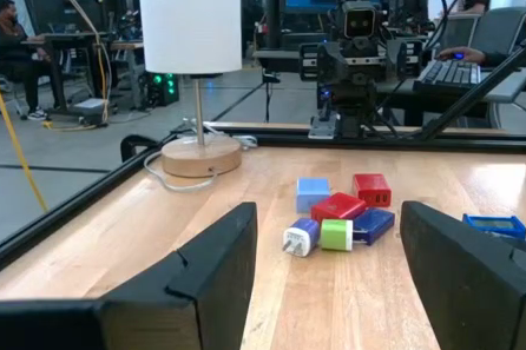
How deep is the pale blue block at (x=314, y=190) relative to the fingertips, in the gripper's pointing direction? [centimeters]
36.5 centimeters.
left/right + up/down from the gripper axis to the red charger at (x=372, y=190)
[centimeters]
9.4 centimeters right; 16.9 centimeters down.
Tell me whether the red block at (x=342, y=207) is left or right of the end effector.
Right.
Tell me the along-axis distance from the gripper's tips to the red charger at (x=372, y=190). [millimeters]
358 millimeters.
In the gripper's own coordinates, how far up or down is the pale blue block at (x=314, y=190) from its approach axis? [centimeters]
17.3 centimeters down.
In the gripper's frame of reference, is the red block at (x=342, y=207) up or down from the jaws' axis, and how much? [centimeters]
17.2 centimeters down.
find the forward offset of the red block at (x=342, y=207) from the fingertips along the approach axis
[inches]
12.4 inches.
